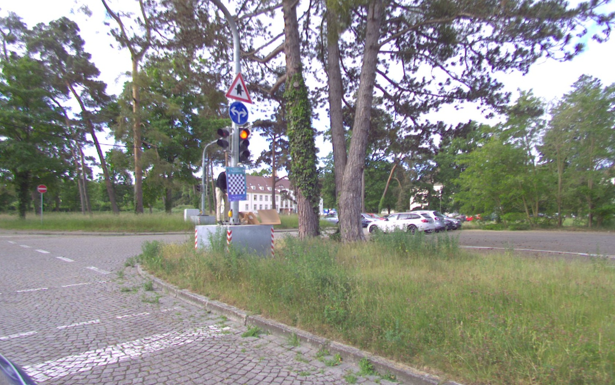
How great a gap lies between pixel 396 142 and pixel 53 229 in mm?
25263

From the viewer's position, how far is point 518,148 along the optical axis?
2629 cm

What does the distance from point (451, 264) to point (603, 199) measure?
84.2ft

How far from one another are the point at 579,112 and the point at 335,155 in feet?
73.3

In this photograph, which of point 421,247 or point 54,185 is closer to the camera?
point 421,247

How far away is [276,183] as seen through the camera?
42833 millimetres

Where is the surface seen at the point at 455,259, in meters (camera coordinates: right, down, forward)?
(3.45, 1.51, 8.37)

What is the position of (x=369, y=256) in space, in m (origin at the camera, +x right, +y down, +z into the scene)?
(1.48, 1.48, 8.52)

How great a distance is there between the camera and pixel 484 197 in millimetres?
26986

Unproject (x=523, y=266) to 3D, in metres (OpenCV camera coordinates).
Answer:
(4.31, 1.43, 7.13)

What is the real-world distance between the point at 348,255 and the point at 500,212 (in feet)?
83.9

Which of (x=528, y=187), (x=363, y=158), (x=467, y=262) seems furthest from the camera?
(x=528, y=187)

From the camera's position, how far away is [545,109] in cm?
1184

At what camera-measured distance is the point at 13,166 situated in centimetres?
2857

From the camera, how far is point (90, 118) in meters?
32.7

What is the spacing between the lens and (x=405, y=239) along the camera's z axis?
858cm

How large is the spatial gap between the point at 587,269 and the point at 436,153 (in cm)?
1047

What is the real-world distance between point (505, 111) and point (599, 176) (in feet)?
44.4

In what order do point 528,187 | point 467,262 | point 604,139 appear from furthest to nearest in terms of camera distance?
point 528,187, point 604,139, point 467,262

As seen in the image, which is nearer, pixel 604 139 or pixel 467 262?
pixel 467 262

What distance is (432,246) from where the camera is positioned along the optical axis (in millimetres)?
9019

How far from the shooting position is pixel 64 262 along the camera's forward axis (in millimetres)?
10499

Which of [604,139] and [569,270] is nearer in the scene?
[569,270]
